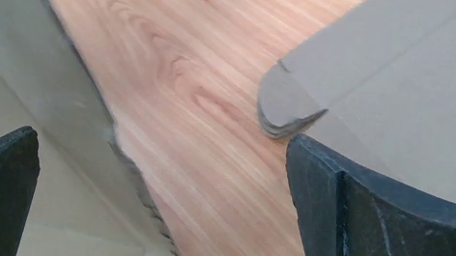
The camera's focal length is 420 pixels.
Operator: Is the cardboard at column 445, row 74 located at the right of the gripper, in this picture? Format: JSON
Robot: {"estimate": true}
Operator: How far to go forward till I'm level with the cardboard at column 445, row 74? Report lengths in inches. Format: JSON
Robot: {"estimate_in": 5.5}
